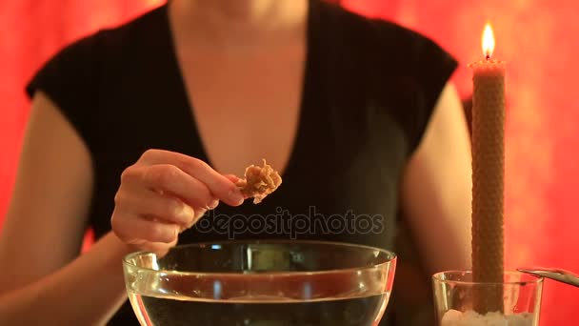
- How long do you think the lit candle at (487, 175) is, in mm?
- 198 mm
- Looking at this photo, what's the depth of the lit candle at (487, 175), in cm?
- 76.5 cm
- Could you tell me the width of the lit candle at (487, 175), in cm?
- 2.2 cm
